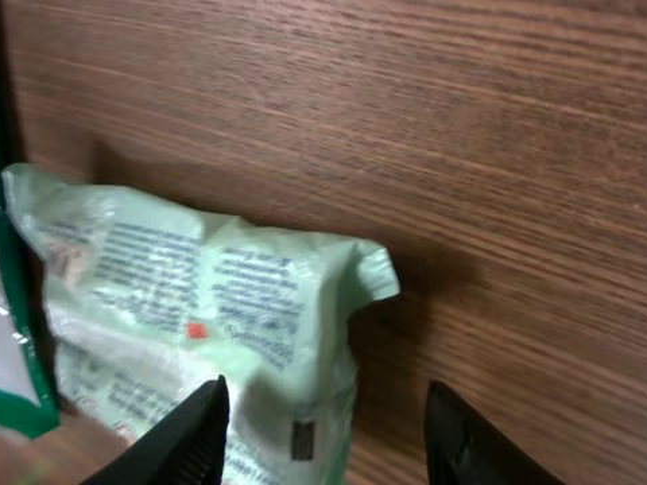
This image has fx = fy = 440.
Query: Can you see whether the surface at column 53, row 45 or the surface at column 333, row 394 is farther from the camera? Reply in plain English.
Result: the surface at column 53, row 45
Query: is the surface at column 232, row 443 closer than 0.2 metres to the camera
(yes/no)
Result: Yes
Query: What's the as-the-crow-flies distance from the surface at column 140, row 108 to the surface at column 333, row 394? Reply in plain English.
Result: Around 0.098 metres.
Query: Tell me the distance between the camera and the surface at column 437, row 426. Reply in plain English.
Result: That's 0.083 metres.
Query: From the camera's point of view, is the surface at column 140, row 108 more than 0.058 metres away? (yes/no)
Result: Yes
